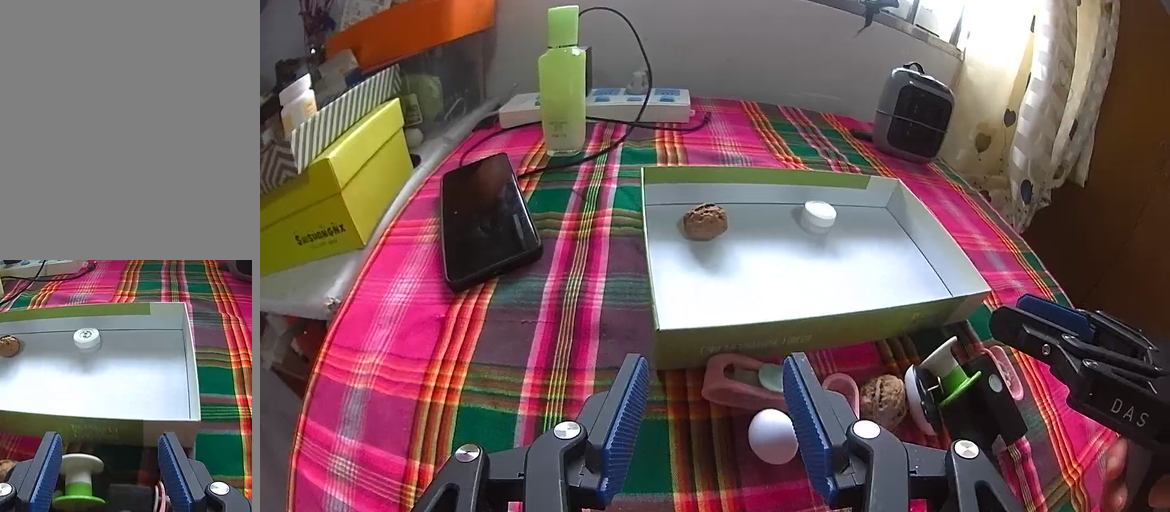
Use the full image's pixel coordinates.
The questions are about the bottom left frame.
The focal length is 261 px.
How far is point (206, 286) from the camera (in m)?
0.355
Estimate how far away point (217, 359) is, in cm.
24.1
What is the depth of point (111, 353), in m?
0.265
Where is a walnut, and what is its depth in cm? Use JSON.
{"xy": [8, 346], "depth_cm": 26.8}
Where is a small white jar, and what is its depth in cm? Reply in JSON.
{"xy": [87, 340], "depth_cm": 25.6}
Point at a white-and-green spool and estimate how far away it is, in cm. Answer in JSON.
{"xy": [78, 481], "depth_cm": 14.8}
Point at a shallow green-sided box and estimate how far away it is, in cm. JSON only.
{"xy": [101, 428], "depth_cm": 17.6}
